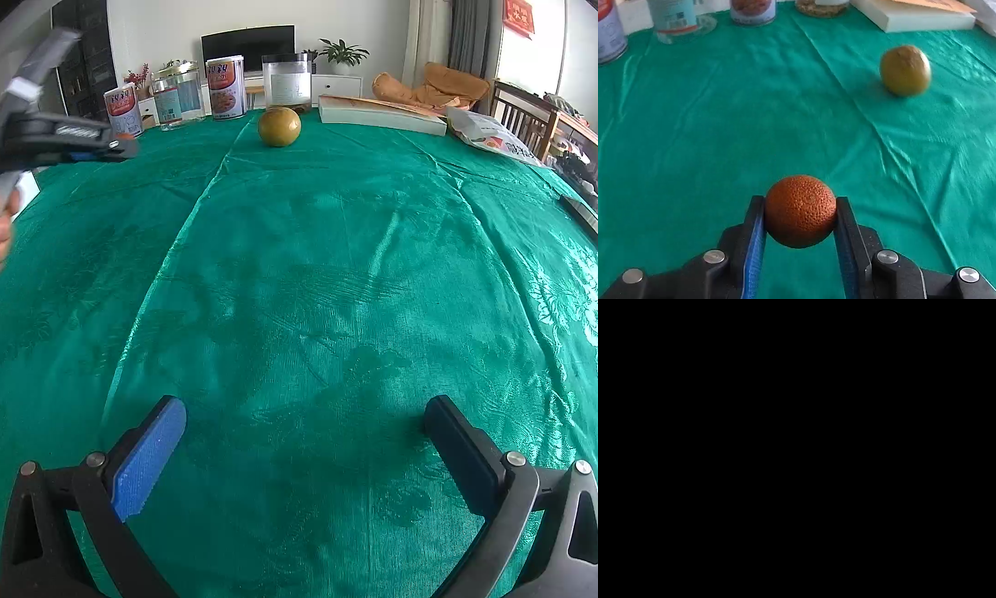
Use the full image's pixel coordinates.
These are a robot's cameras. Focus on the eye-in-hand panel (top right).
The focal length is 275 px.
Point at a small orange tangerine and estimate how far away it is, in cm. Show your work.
Pixel: (799, 210)
Edges: (763, 212), (837, 212)
Apparent span = 837 - 763 = 74 px
Actual span ≈ 2.8 cm
Distance = focal length * actual span / apparent span = 275 * 2.8 / 74 = 10.4 cm
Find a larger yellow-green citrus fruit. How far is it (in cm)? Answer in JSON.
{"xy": [904, 70], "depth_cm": 23.2}
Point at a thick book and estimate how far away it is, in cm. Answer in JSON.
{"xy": [912, 8], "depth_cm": 35.1}
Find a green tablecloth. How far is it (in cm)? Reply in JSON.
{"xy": [668, 142], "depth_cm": 21.0}
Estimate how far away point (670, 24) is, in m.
0.293
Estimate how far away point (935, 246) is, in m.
0.159
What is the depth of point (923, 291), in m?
0.056
